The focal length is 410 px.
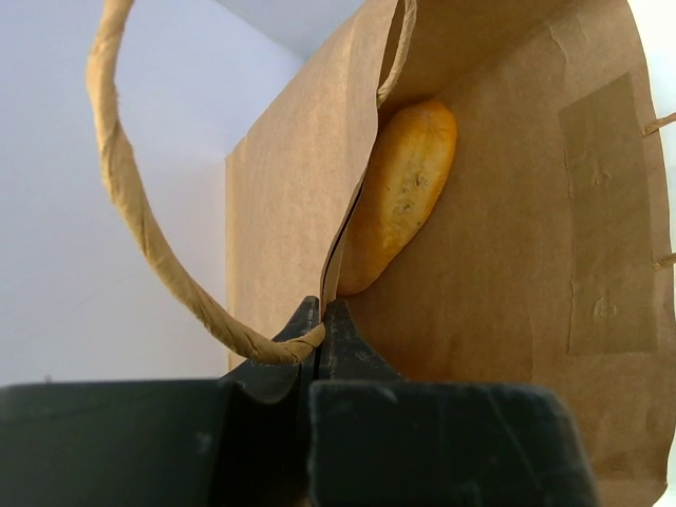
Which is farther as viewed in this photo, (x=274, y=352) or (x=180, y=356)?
(x=180, y=356)

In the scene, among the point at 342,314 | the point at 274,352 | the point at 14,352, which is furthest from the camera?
the point at 14,352

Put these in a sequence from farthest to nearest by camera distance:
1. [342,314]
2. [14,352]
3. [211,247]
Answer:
[211,247], [14,352], [342,314]

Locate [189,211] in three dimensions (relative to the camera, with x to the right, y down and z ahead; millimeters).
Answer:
(-136, -43, 370)

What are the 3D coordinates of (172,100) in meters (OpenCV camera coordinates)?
(-0.154, -0.145, 0.376)

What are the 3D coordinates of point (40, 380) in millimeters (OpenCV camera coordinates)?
(-194, 78, 264)

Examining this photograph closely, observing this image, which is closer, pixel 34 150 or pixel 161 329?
pixel 34 150

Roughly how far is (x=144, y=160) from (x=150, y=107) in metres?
0.05

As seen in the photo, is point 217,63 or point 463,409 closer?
point 463,409

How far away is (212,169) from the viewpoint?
397 millimetres

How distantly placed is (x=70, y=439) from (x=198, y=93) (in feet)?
1.39

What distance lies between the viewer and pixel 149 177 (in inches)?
13.61

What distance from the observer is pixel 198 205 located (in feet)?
1.24

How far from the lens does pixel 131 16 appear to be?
1.164 feet

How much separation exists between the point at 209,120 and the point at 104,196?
13.6 cm

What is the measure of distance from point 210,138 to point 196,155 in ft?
0.09

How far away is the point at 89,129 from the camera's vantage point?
314 millimetres

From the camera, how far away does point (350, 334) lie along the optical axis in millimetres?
106

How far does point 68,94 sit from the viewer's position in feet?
1.01

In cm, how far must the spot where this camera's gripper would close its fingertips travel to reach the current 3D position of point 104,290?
22.8

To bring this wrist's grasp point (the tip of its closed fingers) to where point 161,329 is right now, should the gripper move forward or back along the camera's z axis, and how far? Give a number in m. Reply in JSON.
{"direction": "forward", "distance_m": 0.181}

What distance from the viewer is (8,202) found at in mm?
267

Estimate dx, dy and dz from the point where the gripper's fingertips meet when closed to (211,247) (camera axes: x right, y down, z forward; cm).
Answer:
(-11.3, -2.7, 23.1)

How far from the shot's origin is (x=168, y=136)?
0.37m

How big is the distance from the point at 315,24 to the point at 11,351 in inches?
17.45

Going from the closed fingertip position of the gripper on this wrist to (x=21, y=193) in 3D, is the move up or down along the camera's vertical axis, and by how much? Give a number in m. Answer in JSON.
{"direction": "up", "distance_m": 0.060}

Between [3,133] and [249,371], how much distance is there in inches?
11.78
